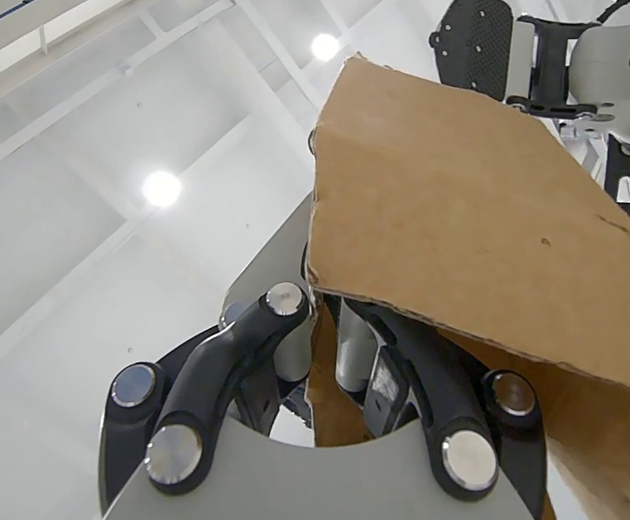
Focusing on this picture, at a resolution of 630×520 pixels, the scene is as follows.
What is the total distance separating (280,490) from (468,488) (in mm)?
32

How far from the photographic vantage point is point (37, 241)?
3.753m

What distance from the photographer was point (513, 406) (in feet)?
0.267

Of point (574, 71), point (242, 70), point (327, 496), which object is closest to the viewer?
point (327, 496)

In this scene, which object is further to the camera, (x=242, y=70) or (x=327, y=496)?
(x=242, y=70)

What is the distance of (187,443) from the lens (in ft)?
0.245

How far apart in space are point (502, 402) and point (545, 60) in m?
0.169

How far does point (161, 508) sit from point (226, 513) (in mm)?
10

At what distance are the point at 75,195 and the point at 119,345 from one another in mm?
1532

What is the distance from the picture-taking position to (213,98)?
13.348ft

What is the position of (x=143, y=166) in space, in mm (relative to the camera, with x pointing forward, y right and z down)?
(3965, -1812, -908)

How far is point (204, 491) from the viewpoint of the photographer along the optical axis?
7.4 centimetres

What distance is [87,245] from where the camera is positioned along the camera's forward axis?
3.910 metres

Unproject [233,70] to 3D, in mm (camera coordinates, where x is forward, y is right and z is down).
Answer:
(4042, -977, -1991)

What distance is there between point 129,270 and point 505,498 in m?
4.453

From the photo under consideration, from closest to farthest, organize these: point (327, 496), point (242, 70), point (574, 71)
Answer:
point (327, 496) < point (574, 71) < point (242, 70)

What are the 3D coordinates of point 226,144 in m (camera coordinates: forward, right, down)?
(4.151, -1.049, -1.190)

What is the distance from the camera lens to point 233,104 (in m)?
4.148

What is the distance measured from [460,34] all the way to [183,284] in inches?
172.92

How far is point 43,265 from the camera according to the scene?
3812 mm

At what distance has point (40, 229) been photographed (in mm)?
3745

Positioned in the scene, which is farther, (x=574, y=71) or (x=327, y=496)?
(x=574, y=71)
